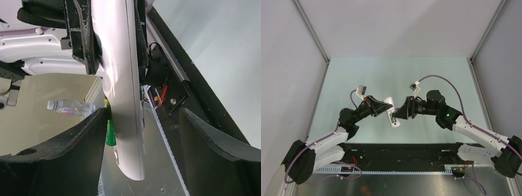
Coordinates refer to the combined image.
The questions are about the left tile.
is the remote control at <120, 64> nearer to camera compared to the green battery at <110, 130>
Yes.
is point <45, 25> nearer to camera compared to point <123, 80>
No.
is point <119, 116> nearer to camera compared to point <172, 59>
Yes.
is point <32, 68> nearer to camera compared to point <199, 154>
No.
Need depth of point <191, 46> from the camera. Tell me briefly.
Maybe 47.5 centimetres.
